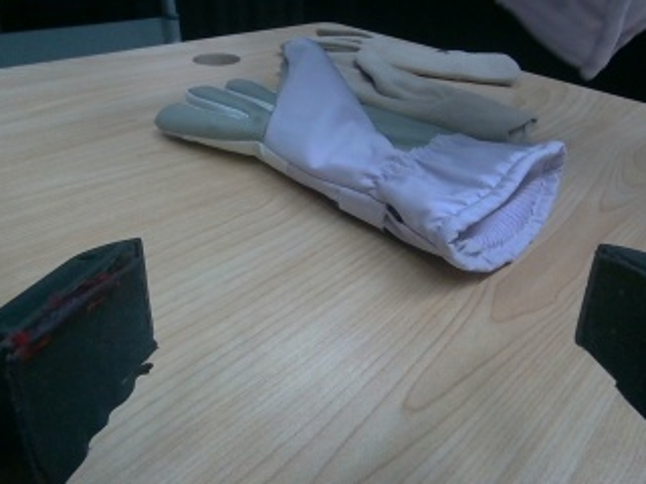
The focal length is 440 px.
### How far is the tan glove at 447,107 from where the picture was taken?
(A) 56.0 centimeters
(B) 34.6 centimeters
(C) 13.1 centimeters
(D) 21.3 centimeters
B

### Looking at this photo, what's the depth of point 513,186?
(A) 19.9 centimeters
(B) 2.0 centimeters
(C) 9.2 centimeters
(D) 4.3 centimeters
A

### What's the distance to point 475,422 from the camera position?
(A) 8.7 centimeters
(B) 14.1 centimeters
B

### Looking at this photo, what's the depth of point 41,128?
(A) 100.3 centimeters
(B) 45.5 centimeters
(C) 30.7 centimeters
(D) 67.5 centimeters
C

### closer one? point 217,351 / point 459,240
(A) point 217,351
(B) point 459,240
A

